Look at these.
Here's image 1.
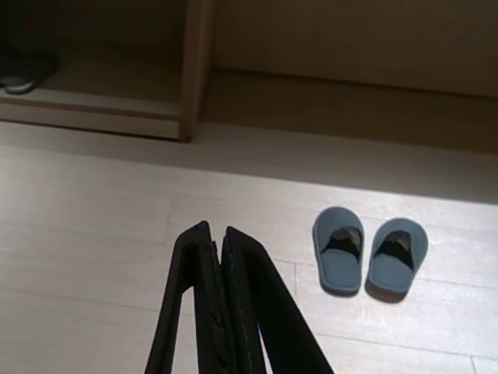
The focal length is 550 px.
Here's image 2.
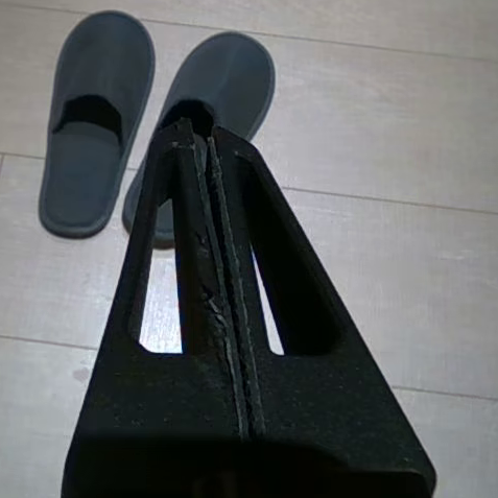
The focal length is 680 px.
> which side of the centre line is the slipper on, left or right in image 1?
Right.
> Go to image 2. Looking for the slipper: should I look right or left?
Left.
